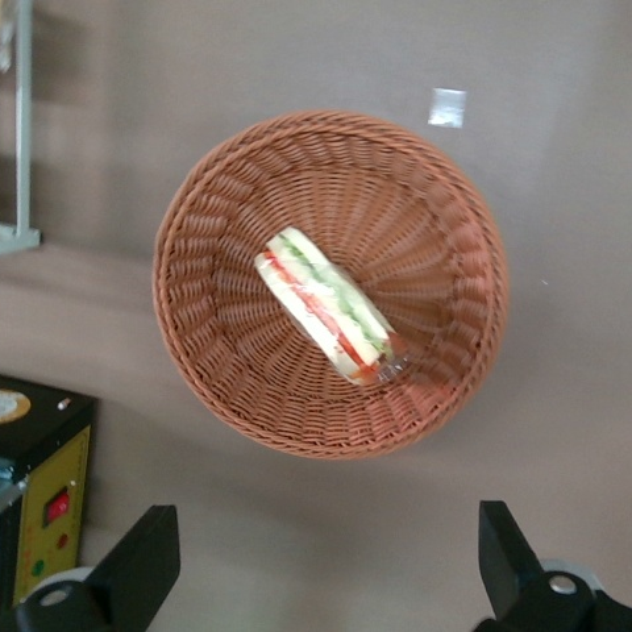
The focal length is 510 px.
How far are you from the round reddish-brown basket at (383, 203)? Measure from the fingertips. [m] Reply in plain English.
The straight-line distance between the gripper tips and the round reddish-brown basket at (383, 203) is 0.321 m.
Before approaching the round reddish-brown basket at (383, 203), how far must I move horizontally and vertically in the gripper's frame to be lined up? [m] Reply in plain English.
The sideways and vertical offset from the gripper's axis to the round reddish-brown basket at (383, 203) is 0.031 m right and 0.108 m up.
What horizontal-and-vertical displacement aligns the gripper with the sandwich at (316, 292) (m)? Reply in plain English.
The horizontal and vertical correction to target the sandwich at (316, 292) is 0.023 m left and 0.037 m up.
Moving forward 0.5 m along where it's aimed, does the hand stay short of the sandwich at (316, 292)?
No.
